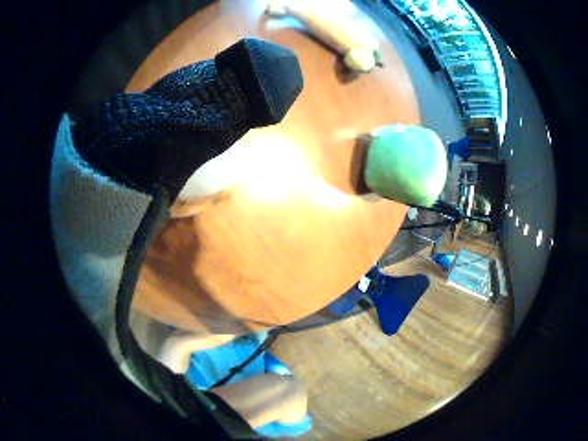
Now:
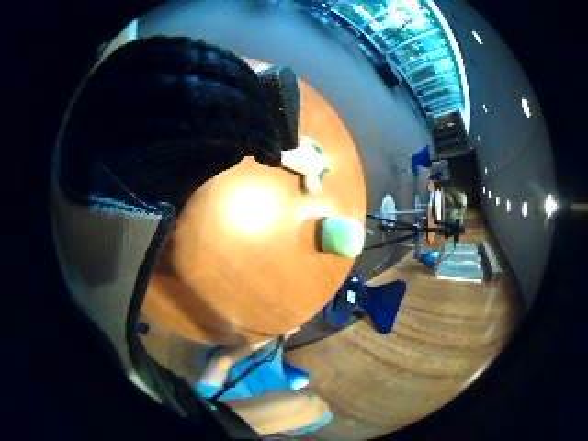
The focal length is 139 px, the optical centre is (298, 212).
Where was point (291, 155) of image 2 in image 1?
[336, 17]
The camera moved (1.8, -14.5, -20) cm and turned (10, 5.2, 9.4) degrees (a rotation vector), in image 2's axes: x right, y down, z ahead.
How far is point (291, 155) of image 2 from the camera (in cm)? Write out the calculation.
Match in image 1: (336, 17)
Lens distortion: too large to triangulate
Depth ≈ 31.6 cm
